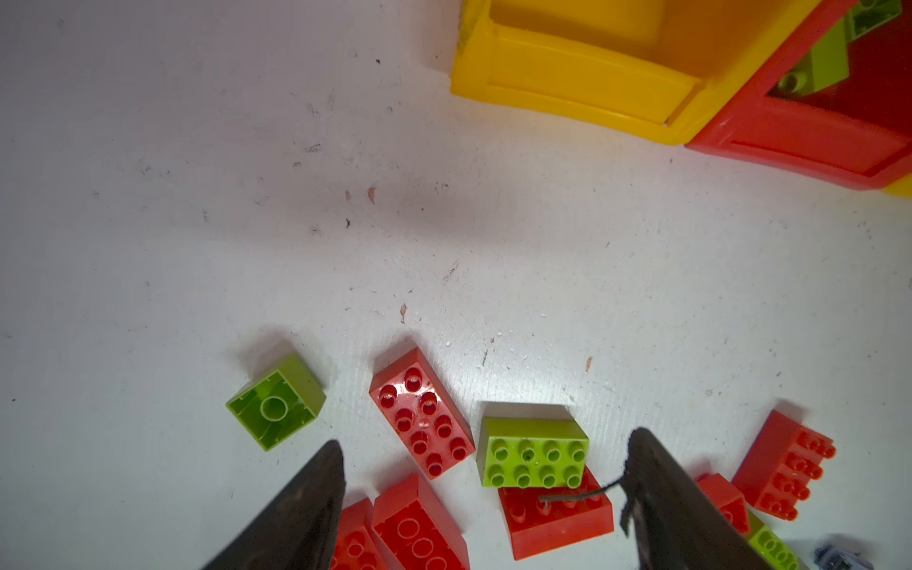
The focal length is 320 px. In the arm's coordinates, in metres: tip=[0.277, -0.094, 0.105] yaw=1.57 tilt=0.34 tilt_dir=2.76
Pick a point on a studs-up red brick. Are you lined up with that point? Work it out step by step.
Studs-up red brick: pixel (413, 400)
Spot straight below the gripper: (434, 344)
Gap right in the image ≈ -0.013 m
Gap up in the image ≈ -0.023 m
Image right, in the arm's axes = (cos(yaw), sin(yaw)) = (cos(1.57), sin(1.57)) = (0.001, 1.000)
Image up, in the arm's axes = (-sin(yaw), cos(yaw)) = (-1.000, 0.001)
Move = gap right × image right + gap up × image up = -0.013 × (0.001, 1.000) + (-0.023) × (-1.000, 0.001) = (0.023, -0.013) m
Goal = tip + move = (0.277, -0.094) + (0.023, -0.013) = (0.300, -0.107) m
Length of the move = √(0.023² + (-0.013)²) = 0.026 m
Lined up (within 0.02 m)? 0.026 ≥ 0.02, so no
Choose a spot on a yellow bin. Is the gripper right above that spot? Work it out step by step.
Yellow bin: pixel (634, 66)
Spot straight below the gripper: (434, 344)
Gap right in the image ≈ 0.083 m
Gap up in the image ≈ 0.127 m
Image right, in the arm's axes = (cos(yaw), sin(yaw)) = (cos(1.57), sin(1.57)) = (0.001, 1.000)
Image up, in the arm's axes = (-sin(yaw), cos(yaw)) = (-1.000, 0.001)
Move = gap right × image right + gap up × image up = 0.083 × (0.001, 1.000) + 0.127 × (-1.000, 0.001) = (-0.127, 0.083) m
Goal = tip + move = (0.277, -0.094) + (-0.127, 0.083) = (0.150, -0.011) m
Length of the move = √((-0.127)² + 0.083²) = 0.152 m
Lined up (within 0.02 m)? 0.152 ≥ 0.02, so no
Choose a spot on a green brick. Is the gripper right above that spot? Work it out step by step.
Green brick: pixel (277, 404)
Spot straight below the gripper: (434, 344)
Gap right in the image ≈ -0.084 m
Gap up in the image ≈ -0.021 m
Image right, in the arm's axes = (cos(yaw), sin(yaw)) = (cos(1.57), sin(1.57)) = (0.001, 1.000)
Image up, in the arm's axes = (-sin(yaw), cos(yaw)) = (-1.000, 0.001)
Move = gap right × image right + gap up × image up = -0.084 × (0.001, 1.000) + (-0.021) × (-1.000, 0.001) = (0.021, -0.084) m
Goal = tip + move = (0.277, -0.094) + (0.021, -0.084) = (0.298, -0.178) m
Length of the move = √(0.021² + (-0.084)²) = 0.087 m
Lined up (within 0.02 m)? 0.087 ≥ 0.02, so no
